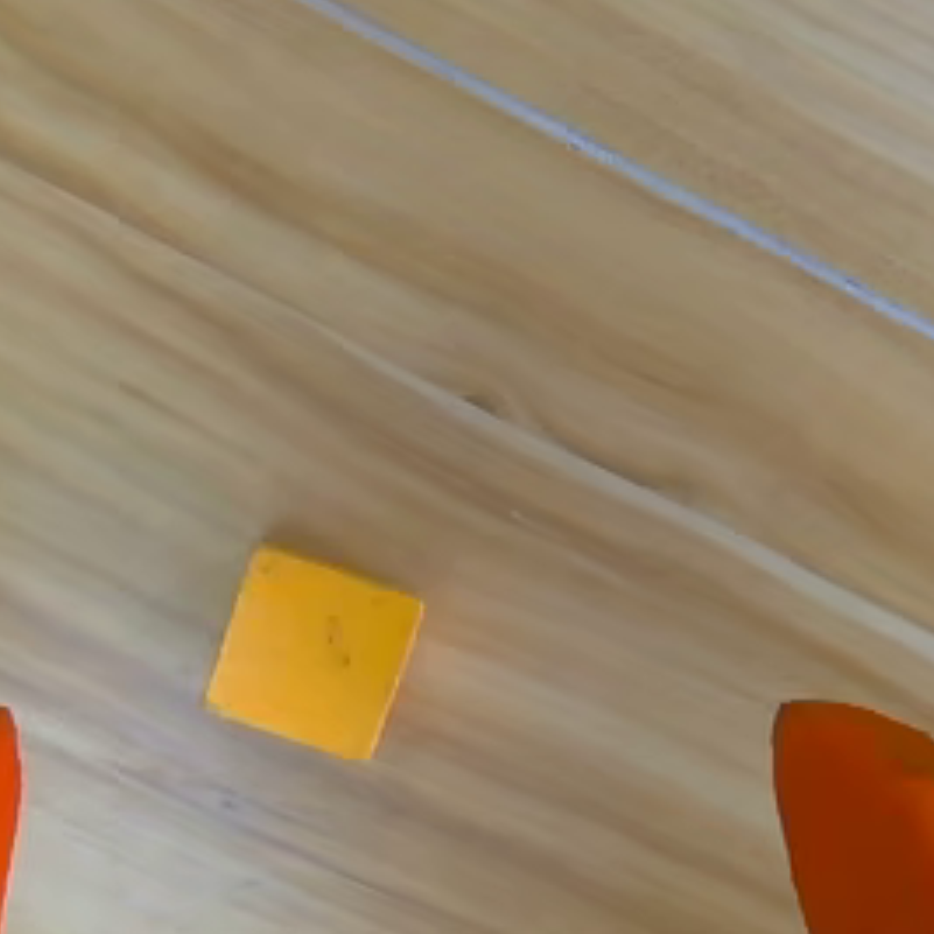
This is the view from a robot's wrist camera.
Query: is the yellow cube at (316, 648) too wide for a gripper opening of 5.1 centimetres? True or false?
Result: False.
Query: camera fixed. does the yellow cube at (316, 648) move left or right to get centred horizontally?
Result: Right.
